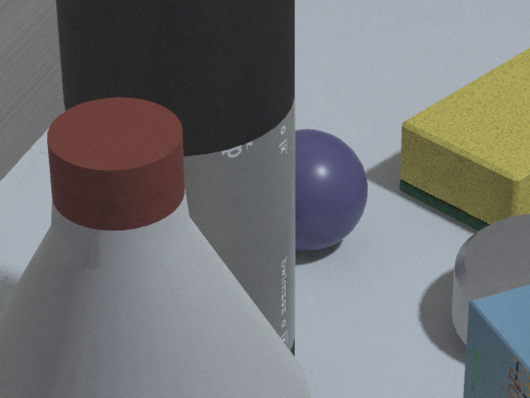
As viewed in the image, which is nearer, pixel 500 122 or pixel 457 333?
pixel 457 333

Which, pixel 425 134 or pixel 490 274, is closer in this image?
pixel 490 274

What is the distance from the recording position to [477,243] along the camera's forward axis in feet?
2.854

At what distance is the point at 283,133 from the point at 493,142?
21.9 cm

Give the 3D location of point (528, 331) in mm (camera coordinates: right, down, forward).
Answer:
(95, 48, 708)

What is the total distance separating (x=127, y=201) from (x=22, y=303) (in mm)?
43

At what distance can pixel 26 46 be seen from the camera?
1.238 m

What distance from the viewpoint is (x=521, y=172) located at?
90.7 centimetres

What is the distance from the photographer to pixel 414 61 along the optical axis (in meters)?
1.070

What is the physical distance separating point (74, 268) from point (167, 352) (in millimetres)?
28

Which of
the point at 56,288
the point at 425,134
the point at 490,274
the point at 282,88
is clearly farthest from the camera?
the point at 425,134

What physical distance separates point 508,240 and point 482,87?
0.401 ft

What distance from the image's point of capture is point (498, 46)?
108.2 cm

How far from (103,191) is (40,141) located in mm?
588

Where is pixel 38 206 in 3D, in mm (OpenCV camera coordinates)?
(-111, 3, 959)

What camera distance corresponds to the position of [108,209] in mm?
427

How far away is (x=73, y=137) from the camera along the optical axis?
43.3cm

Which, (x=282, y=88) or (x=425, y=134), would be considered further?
(x=425, y=134)

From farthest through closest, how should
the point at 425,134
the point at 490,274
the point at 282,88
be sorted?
the point at 425,134 > the point at 490,274 > the point at 282,88

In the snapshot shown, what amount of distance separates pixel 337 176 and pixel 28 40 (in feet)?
1.317

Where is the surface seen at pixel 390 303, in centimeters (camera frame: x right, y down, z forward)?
(5.7, 4.7, 89.2)

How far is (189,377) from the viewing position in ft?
1.451

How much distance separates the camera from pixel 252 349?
1.501ft
